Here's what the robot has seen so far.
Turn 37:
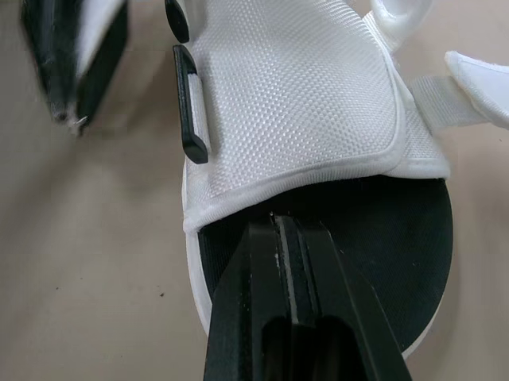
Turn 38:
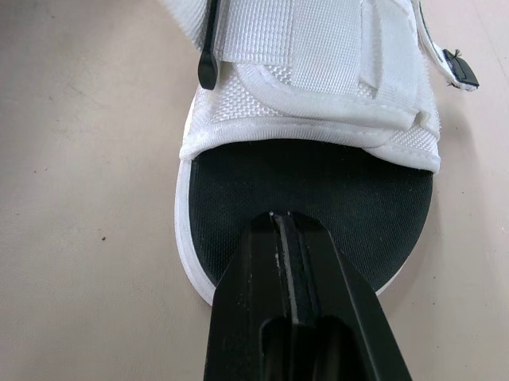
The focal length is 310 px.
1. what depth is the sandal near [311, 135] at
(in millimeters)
Depth: 93 mm.
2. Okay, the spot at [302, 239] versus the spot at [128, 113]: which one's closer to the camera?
The spot at [302, 239], by the look of it.
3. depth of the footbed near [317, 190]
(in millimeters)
Approximately 106 mm.
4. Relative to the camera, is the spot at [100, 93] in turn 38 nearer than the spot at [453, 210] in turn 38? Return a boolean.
True
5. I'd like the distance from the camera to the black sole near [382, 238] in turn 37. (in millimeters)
Around 110 mm.
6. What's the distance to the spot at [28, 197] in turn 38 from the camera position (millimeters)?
Depth: 98 mm.
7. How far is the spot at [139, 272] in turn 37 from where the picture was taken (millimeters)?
Depth: 111 mm.
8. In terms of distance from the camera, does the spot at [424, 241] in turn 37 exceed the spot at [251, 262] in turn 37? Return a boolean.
True
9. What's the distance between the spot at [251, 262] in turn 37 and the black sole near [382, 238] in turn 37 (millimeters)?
Roughly 63 mm in a straight line.
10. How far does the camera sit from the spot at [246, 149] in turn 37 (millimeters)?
It's roughly 92 mm from the lens.
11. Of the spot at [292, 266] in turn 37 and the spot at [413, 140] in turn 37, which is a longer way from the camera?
I think the spot at [413, 140] in turn 37.
